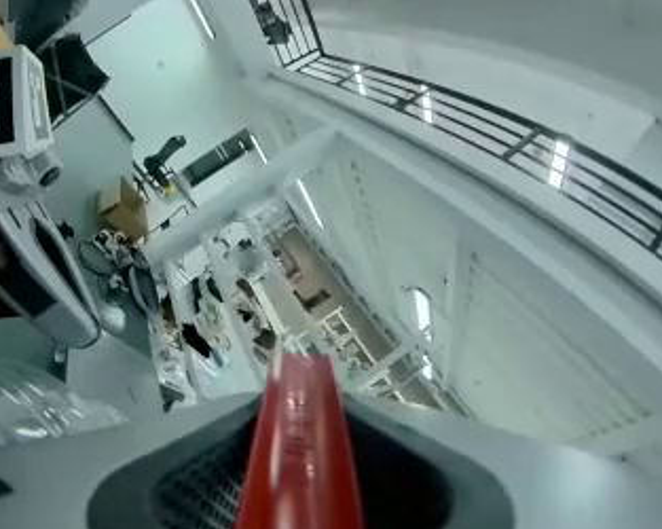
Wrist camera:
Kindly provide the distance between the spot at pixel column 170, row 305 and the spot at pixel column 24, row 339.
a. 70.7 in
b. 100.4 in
a.
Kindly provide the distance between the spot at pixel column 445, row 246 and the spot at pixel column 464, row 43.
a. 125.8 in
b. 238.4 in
a.
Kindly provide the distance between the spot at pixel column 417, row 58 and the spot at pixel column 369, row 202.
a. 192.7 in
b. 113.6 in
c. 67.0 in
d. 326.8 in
b.
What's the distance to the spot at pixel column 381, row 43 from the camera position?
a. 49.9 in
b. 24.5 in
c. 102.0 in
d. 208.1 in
d.
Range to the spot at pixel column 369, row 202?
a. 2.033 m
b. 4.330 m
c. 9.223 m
b.
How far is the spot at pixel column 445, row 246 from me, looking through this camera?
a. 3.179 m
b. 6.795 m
a.
